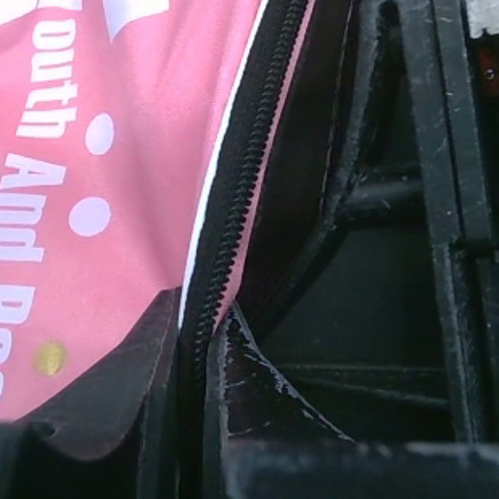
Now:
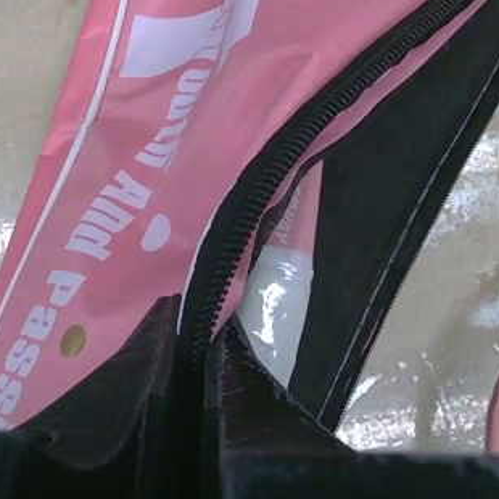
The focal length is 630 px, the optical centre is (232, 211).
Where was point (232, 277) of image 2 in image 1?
moved
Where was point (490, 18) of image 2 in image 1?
out of view
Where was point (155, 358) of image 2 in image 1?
on the gripper
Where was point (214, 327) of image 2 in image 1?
on the gripper
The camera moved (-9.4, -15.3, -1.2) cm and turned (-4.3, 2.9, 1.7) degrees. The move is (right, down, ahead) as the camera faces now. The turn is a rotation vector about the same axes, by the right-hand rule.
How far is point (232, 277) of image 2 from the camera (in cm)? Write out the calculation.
Same point in image 1: it moved, so can't triangulate
Depth ≈ 11.9 cm
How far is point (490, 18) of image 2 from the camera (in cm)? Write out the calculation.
Same point in image 1: out of view, so can't triangulate
Depth ≈ 27.4 cm
